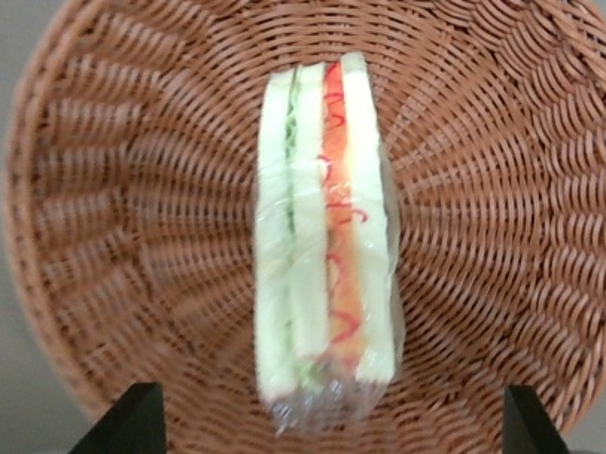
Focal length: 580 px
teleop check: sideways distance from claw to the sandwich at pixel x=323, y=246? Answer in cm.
left: 0.8 cm
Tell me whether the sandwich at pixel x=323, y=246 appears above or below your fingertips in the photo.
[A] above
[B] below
A
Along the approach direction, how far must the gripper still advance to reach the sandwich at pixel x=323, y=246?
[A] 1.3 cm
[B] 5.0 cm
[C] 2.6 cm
B
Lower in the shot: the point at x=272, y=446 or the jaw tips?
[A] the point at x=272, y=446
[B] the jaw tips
A
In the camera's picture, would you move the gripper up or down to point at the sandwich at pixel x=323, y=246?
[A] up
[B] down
A
